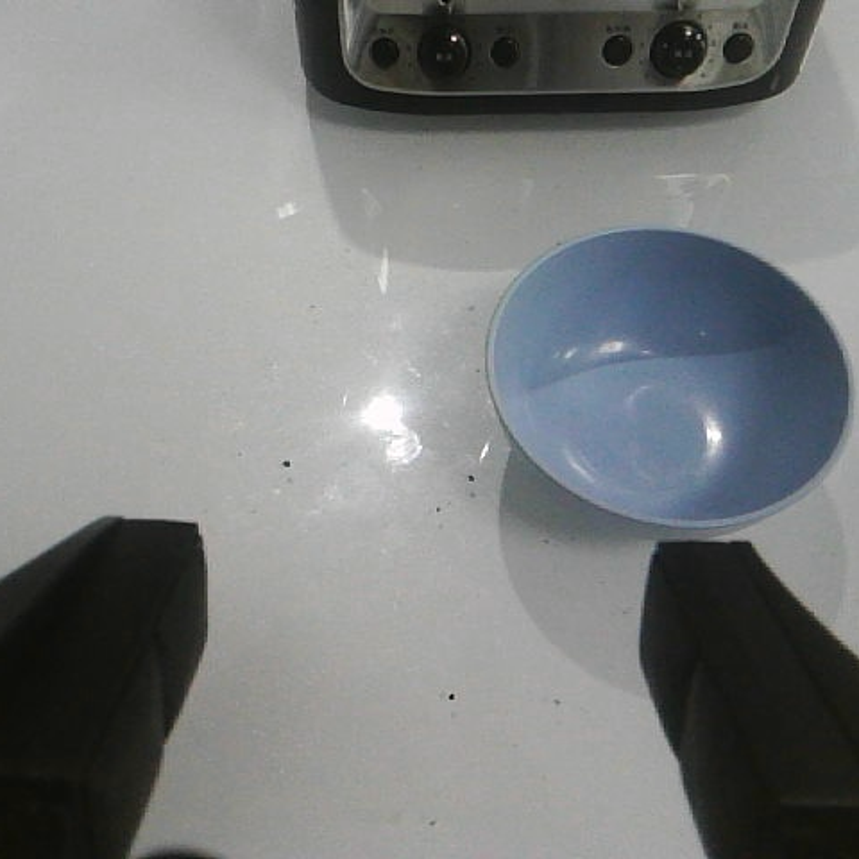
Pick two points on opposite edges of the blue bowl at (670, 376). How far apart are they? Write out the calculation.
True span ≈ 13.3 cm
Edge pixels: (505, 295), (833, 459)
Span in pixels = √((833 − 505)² + (459 − 295)²) = 367 px
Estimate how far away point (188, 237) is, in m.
0.436
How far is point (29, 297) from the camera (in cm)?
41.7
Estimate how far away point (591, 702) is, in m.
0.316
